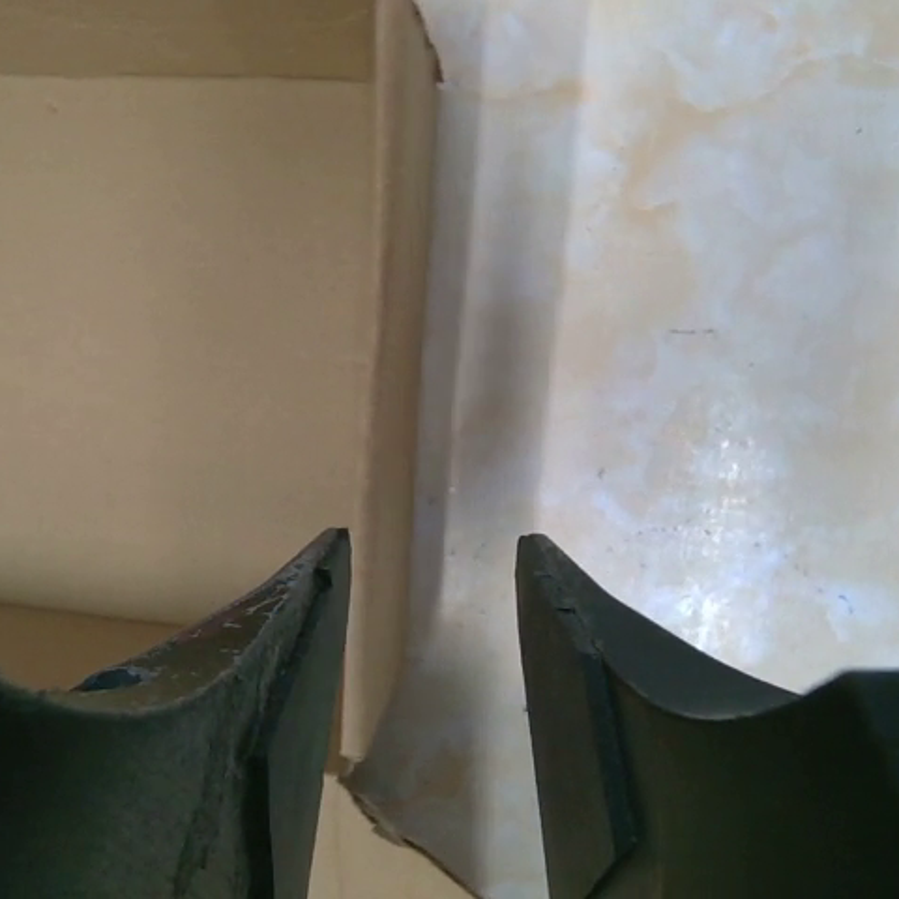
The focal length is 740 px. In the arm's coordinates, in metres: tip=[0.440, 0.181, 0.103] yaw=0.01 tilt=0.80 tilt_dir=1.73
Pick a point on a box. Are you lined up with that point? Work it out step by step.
Box: pixel (137, 216)
Going straight down, the gripper lands at: (469, 497)
Error right in the image ≈ -0.106 m
Error up in the image ≈ 0.088 m
Image right, in the arm's axes = (cos(yaw), sin(yaw)) = (cos(0.01), sin(0.01)) = (1.000, 0.010)
Image up, in the arm's axes = (-sin(yaw), cos(yaw)) = (-0.010, 1.000)
Move = error right · image right + error up · image up = -0.106 · (1.000, 0.010) + 0.088 · (-0.010, 1.000) = (-0.107, 0.087) m
Target = tip + move = (0.440, 0.181) + (-0.107, 0.087) = (0.333, 0.268) m
Length of the move = √((-0.107)² + 0.087²) = 0.138 m
Lined up (within 0.02 m)? 0.138 ≥ 0.02, so no
